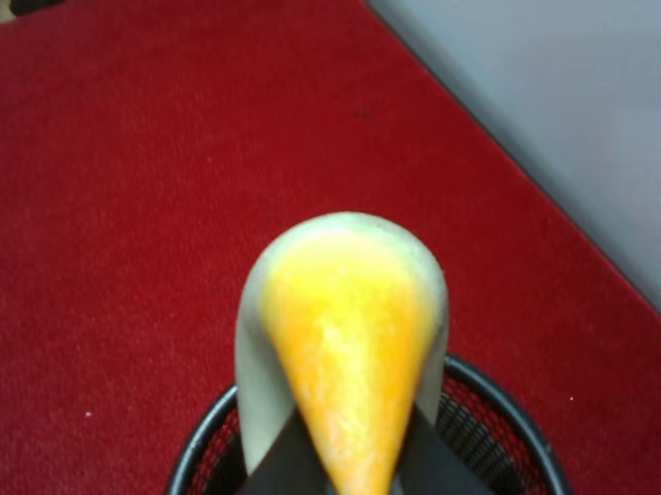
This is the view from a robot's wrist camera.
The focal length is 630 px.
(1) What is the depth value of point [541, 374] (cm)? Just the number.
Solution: 25.2
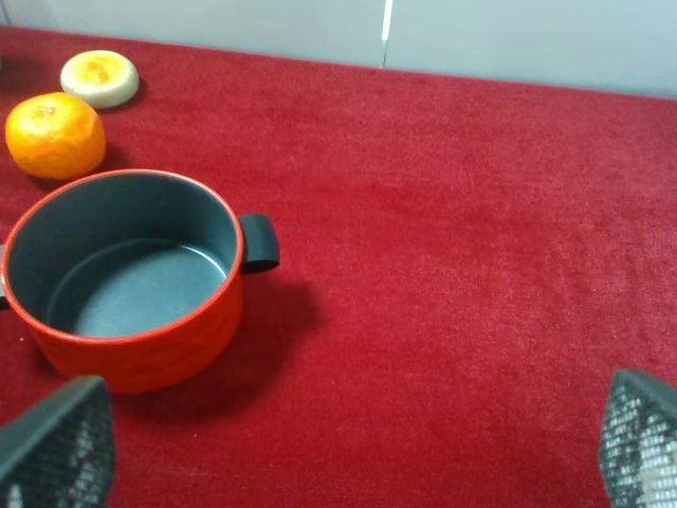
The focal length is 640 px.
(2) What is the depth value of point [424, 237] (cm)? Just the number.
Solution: 52.5
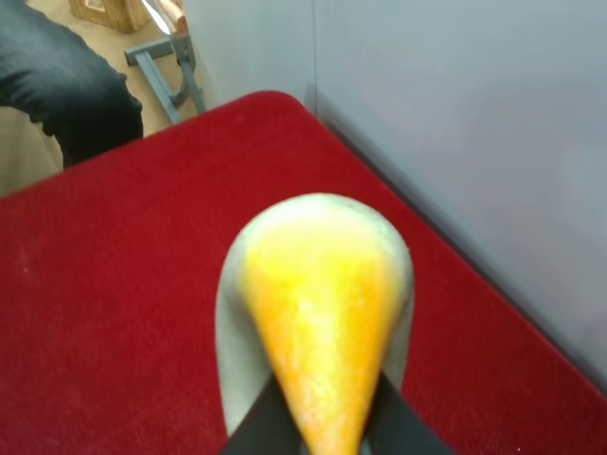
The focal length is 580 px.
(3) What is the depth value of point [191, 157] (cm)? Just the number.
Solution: 42.6
